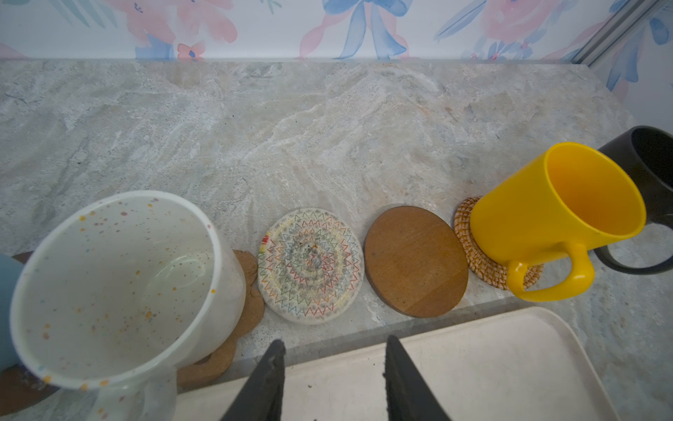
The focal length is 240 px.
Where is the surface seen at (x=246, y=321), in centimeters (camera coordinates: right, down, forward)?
(-7.2, 8.4, 20.1)

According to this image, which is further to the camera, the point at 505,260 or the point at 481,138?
the point at 481,138

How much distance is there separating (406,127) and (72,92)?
41.8cm

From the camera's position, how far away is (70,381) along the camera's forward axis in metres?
0.099

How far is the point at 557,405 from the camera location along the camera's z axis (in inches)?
8.24

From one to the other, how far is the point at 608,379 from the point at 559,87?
0.442 meters

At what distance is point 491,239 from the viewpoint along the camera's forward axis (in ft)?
0.774

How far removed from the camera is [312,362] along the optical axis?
192 mm

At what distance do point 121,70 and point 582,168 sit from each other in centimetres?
52.5

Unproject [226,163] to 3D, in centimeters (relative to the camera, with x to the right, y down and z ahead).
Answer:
(-12.0, -5.5, 27.0)

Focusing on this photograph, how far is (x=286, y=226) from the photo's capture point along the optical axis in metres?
0.240

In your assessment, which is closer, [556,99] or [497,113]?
[497,113]

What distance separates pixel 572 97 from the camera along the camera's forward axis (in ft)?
1.383

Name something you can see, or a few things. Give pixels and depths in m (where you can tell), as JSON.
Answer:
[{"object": "wooden disc coaster", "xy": [414, 260], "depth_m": 0.240}, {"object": "paw-shaped coaster", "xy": [251, 288]}, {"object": "bare cream woven coaster", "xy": [311, 265], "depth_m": 0.228}, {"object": "speckled cup", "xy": [120, 285], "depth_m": 0.170}]

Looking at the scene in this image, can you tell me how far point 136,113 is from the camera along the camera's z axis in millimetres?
281

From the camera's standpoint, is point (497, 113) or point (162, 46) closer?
point (162, 46)

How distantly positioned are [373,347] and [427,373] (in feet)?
0.173

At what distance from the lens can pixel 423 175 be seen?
30.1cm
